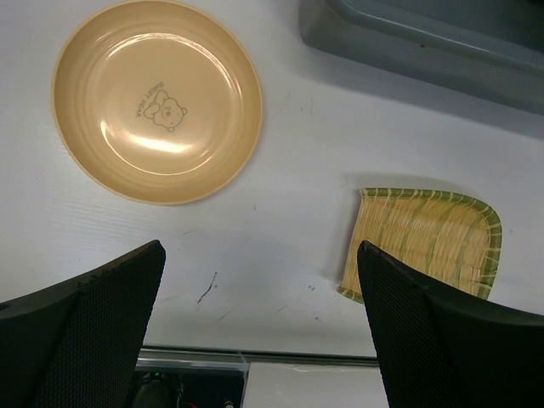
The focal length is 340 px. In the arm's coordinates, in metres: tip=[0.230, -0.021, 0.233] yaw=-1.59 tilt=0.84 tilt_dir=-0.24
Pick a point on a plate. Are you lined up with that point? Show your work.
Plate: pixel (157, 98)
Where the gripper would land if lowered straight down: (218, 207)
Gap right in the picture ~ -0.061 m
Gap up in the picture ~ 0.114 m
Picture right, in the arm's axes = (cos(yaw), sin(yaw)) = (cos(-1.59), sin(-1.59)) = (-0.019, -1.000)
Picture up, in the arm's axes = (-sin(yaw), cos(yaw)) = (1.000, -0.019)
Move = gap right * picture right + gap up * picture up = -0.061 * (-0.019, -1.000) + 0.114 * (1.000, -0.019) = (0.115, 0.059) m
New position = tip + move = (0.230, -0.021) + (0.115, 0.059) = (0.345, 0.038) m
Distance to move = sqrt(0.115**2 + 0.059**2) = 0.129 m
Lined up (within 0.02 m)? 0.129 >= 0.02, so no
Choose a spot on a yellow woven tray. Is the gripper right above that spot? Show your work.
Yellow woven tray: pixel (444, 234)
Where the gripper would land if lowered straight down: (218, 207)
Gap right in the picture ~ 0.292 m
Gap up in the picture ~ -0.036 m
Picture right, in the arm's axes = (cos(yaw), sin(yaw)) = (cos(-1.59), sin(-1.59)) = (-0.019, -1.000)
Picture up, in the arm's axes = (-sin(yaw), cos(yaw)) = (1.000, -0.019)
Move = gap right * picture right + gap up * picture up = 0.292 * (-0.019, -1.000) + (-0.036) * (1.000, -0.019) = (-0.042, -0.291) m
New position = tip + move = (0.230, -0.021) + (-0.042, -0.291) = (0.188, -0.312) m
Distance to move = sqrt((-0.042)**2 + (-0.291)**2) = 0.294 m
Lined up (within 0.02 m)? 0.294 >= 0.02, so no
